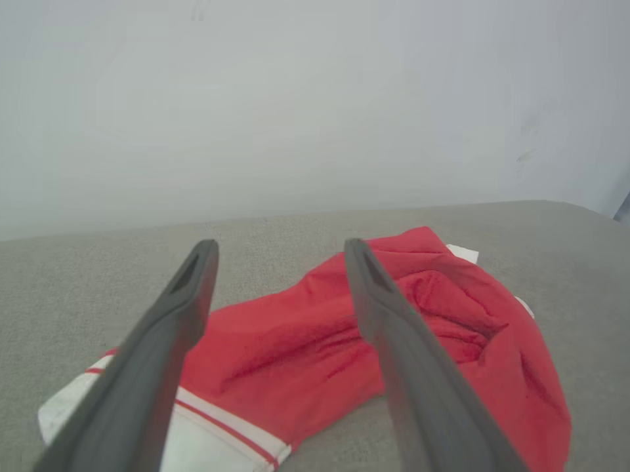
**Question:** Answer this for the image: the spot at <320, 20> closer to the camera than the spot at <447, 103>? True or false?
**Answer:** True.

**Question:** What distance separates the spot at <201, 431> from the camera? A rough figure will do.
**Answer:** Approximately 192mm.

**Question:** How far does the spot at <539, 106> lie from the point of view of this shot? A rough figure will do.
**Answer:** Approximately 731mm.

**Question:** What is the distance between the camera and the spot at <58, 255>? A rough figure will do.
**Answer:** Approximately 345mm.

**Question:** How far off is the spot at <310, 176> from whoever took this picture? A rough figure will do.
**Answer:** Approximately 649mm.

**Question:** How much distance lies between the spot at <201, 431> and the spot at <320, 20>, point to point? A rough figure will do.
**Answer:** Approximately 573mm.

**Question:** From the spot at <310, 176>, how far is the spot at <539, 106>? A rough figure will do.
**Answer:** Approximately 554mm.

